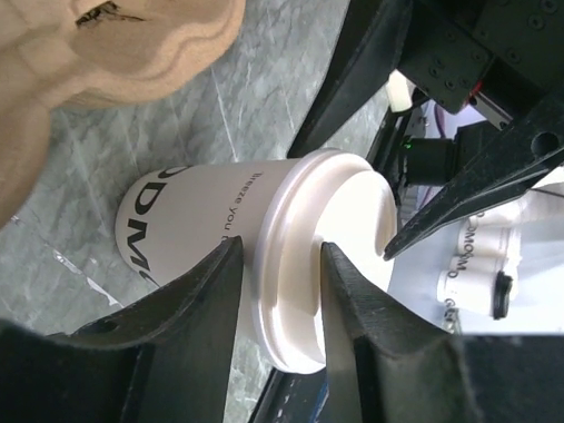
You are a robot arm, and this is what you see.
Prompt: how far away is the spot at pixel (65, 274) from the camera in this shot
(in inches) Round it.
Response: 8 in

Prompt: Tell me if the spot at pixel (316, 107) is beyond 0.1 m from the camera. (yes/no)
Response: Yes

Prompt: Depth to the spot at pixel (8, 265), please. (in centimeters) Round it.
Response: 18 cm

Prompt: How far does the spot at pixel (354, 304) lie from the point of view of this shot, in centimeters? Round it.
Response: 9 cm

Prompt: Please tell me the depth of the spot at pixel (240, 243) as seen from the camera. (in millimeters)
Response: 151 mm

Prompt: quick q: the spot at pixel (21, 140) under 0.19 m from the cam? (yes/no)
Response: Yes

